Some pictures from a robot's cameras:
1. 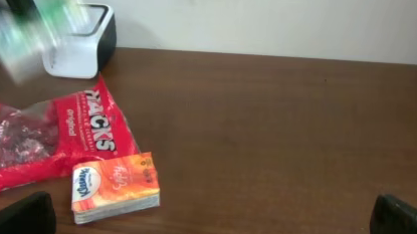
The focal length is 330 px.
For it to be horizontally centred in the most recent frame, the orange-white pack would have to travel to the right.
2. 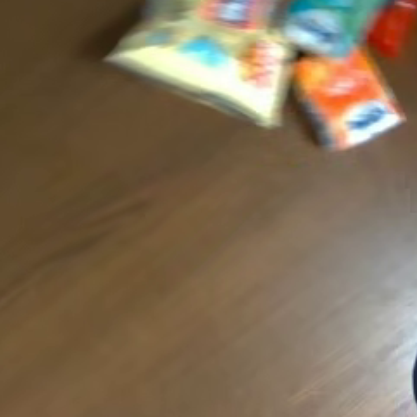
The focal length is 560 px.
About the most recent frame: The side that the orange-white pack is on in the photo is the right.
